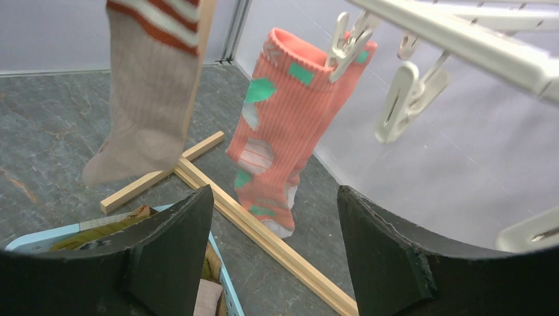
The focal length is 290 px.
1. From the camera's point of view, which is nearer: the spot at (x=305, y=280) or the spot at (x=433, y=158)?
spot at (x=305, y=280)
2. From the camera's point of view, which is nearer: the corner clip at pixel (x=349, y=39) or the free clip at pixel (x=409, y=99)?
free clip
3. From the camera's point of view, which is nearer: the spot at (x=529, y=61) or the spot at (x=433, y=246)?
spot at (x=433, y=246)
4. From the camera's point of view, which is nearer: the spot at (x=278, y=38) or the spot at (x=554, y=196)?
spot at (x=278, y=38)
